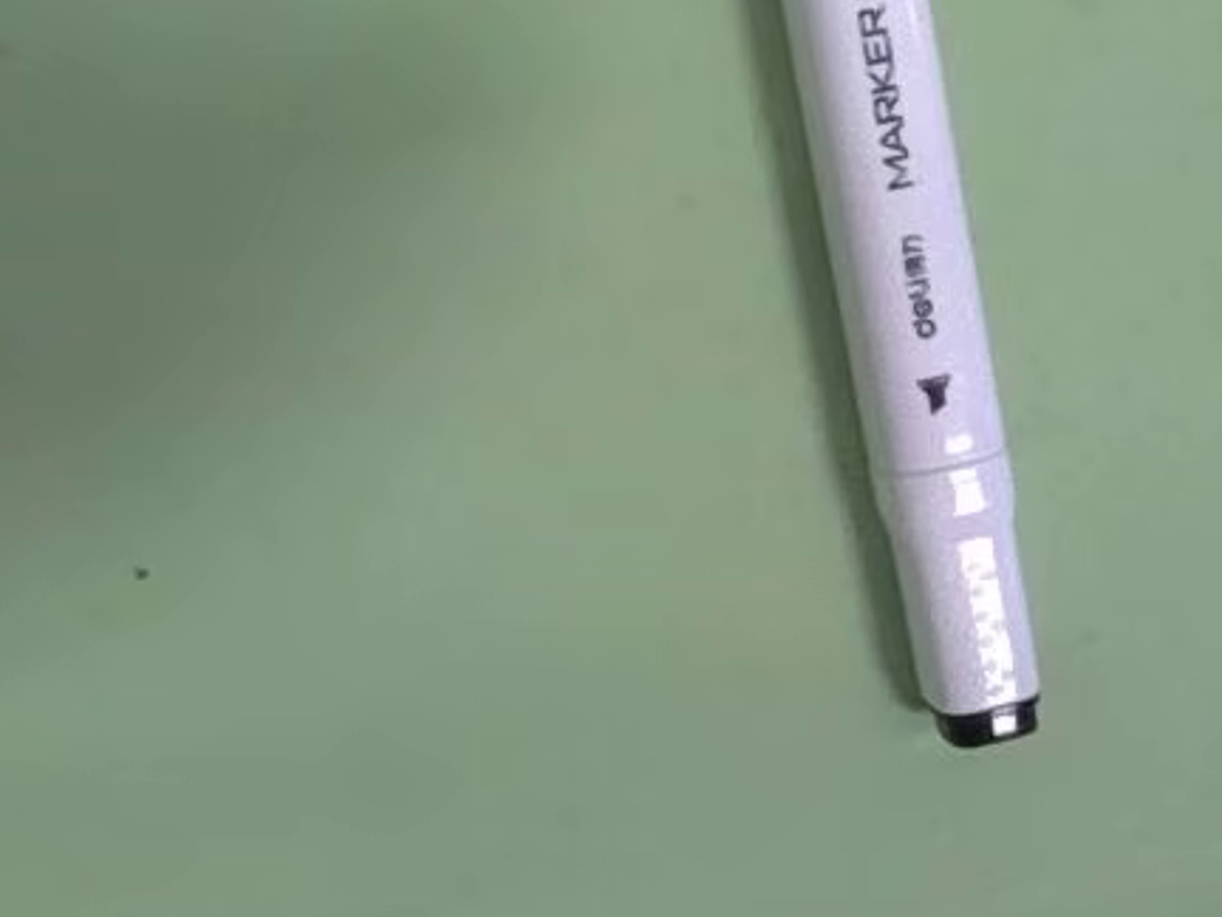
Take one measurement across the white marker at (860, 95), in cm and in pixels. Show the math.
True span ≈ 1.7 cm
Edges: (799, 106), (944, 81)
Span in the image = sqrt((944 - 799)^2 + (106 - 81)^2) = 147 px
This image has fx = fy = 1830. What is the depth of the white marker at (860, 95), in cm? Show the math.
Distance = focal length * true span / span in the image = 1830 * 1.7 / 147 = 21.2 cm
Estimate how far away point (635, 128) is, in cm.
22.4
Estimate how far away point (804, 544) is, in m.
0.234
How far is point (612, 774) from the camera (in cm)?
23.7
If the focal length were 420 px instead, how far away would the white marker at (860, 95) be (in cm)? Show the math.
Distance = focal length * true span / span in the image = 420 * 1.7 / 147 = 4.9 cm
